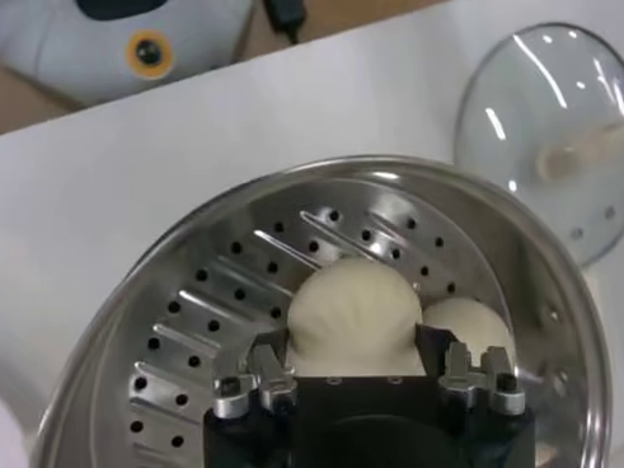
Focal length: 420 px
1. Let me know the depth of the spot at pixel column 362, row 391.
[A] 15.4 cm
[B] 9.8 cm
A
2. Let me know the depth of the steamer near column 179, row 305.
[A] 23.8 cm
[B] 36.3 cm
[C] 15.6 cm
A
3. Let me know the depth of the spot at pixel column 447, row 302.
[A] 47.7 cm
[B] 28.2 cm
B
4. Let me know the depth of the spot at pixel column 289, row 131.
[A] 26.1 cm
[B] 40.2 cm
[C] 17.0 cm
B
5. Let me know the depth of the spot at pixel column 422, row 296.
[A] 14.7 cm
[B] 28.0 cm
B
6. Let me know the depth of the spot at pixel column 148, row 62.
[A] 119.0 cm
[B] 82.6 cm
B
